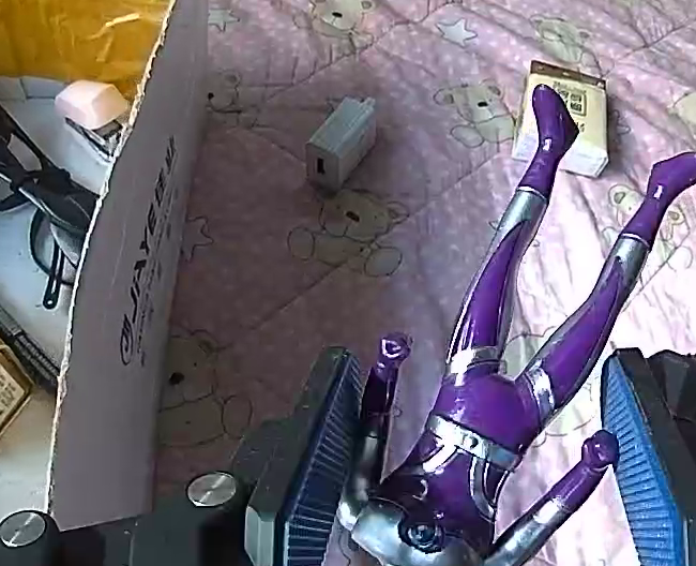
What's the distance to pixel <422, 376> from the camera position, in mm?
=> about 295 mm
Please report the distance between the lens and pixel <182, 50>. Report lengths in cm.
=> about 26.4 cm
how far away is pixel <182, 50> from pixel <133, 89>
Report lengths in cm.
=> about 11.1 cm
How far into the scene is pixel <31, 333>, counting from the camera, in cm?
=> about 29.2 cm
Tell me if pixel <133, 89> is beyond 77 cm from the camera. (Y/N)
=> N
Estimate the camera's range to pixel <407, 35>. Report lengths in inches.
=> about 16.6 in
